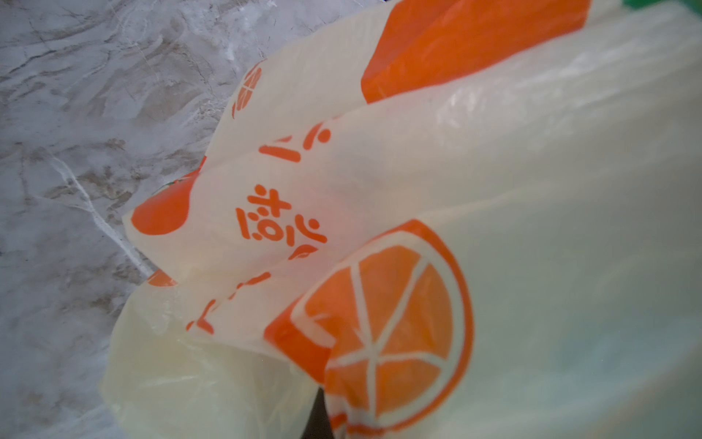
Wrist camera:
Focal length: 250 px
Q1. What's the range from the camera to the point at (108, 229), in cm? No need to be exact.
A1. Around 19 centimetres.

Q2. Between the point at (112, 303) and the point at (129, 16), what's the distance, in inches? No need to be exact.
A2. Around 10 inches.

